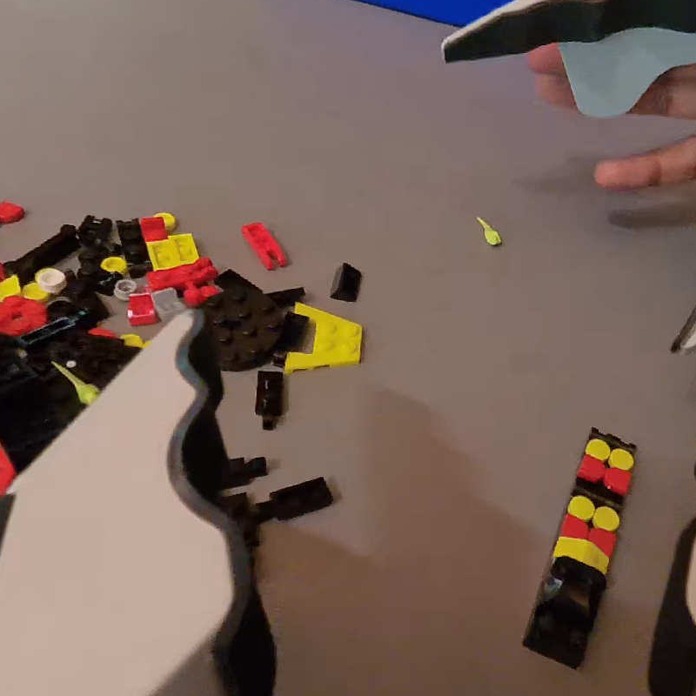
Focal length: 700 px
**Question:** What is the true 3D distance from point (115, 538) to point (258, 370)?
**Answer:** 15.4 cm.

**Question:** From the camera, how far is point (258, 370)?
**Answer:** 24.0 cm.

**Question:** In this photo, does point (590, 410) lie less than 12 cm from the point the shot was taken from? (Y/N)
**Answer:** N.

